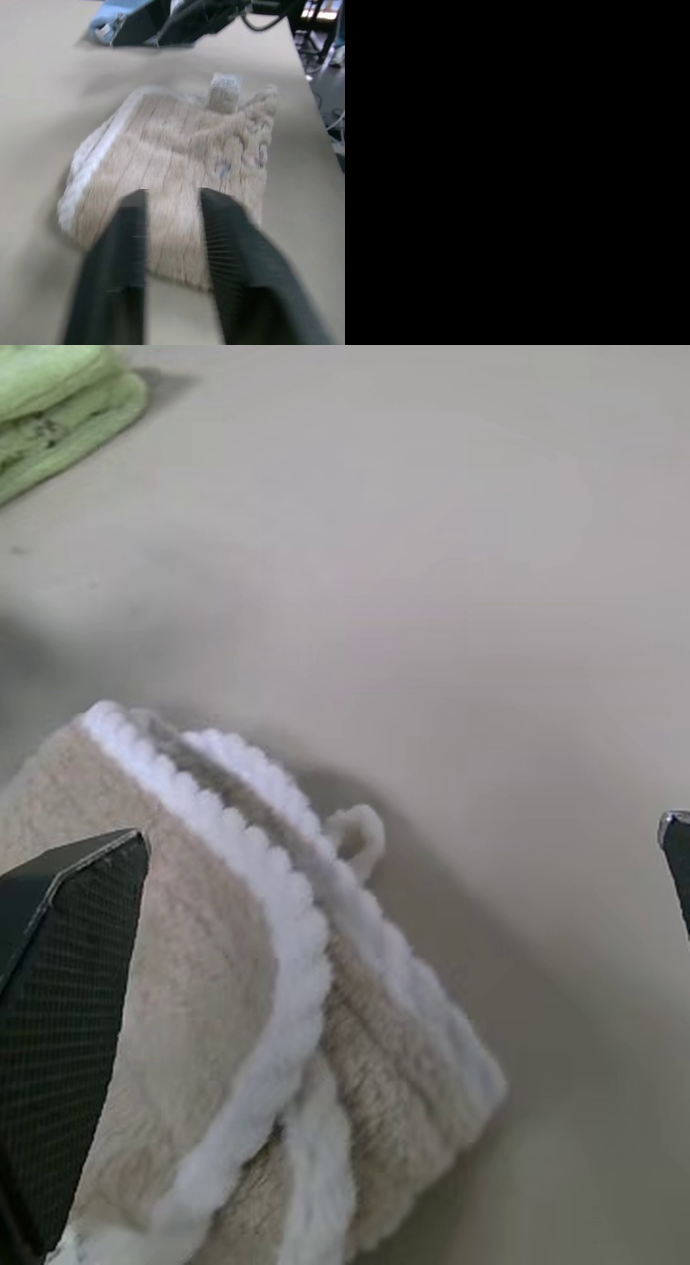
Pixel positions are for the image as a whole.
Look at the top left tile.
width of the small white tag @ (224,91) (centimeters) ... 2.4
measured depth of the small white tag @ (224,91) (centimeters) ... 22.8
